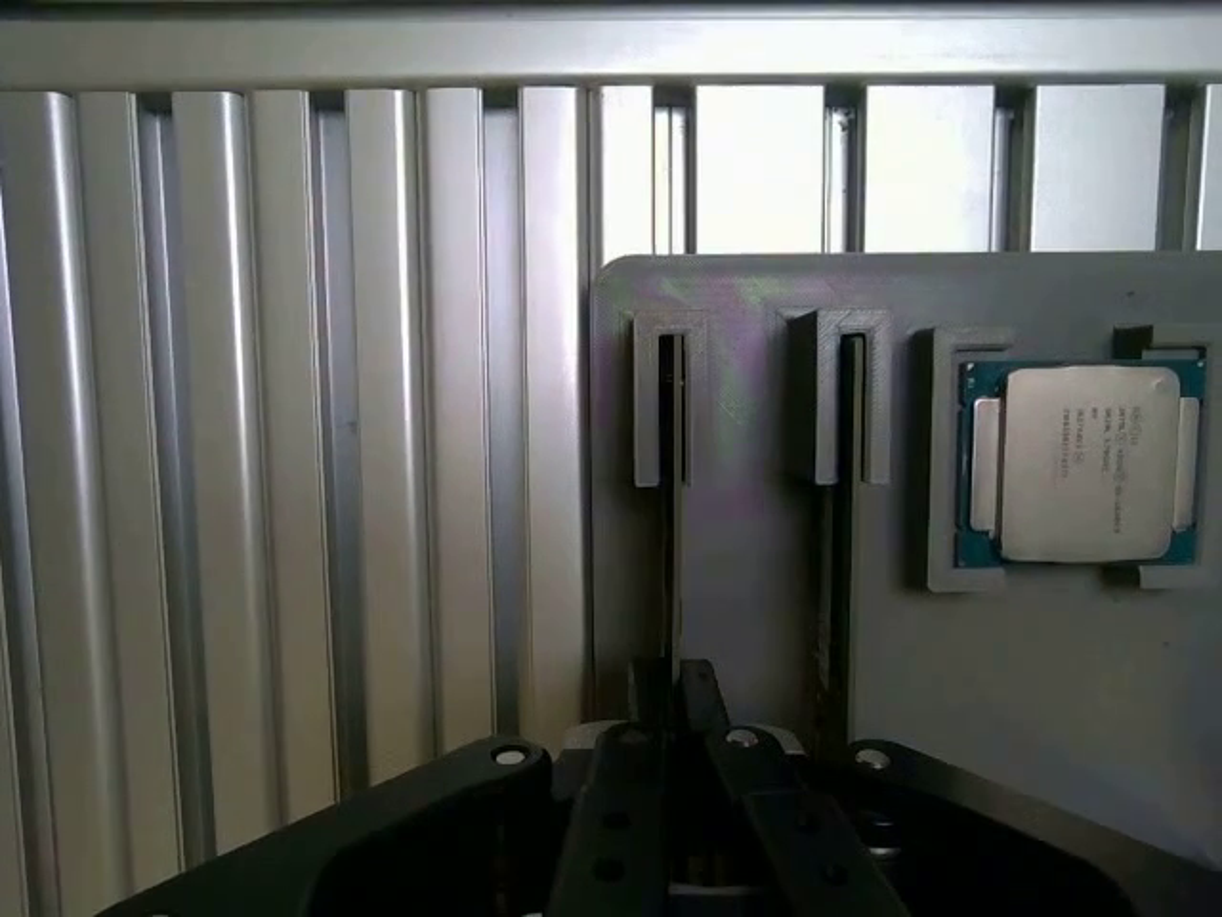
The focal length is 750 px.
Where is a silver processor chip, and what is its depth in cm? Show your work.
Location: (1093, 430)
Endpoints: (1086, 561), (1092, 366)
Apparent size = sqrt((1092 - 1086)^2 + (561 - 366)^2) = 195 px
Real size ≈ 4.2 cm
Distance from the camera = focal length * real size / apparent size = 750 * 4.2 / 195 = 16.2 cm
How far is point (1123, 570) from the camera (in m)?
0.17
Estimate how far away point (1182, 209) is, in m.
0.18
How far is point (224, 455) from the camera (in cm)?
18.0
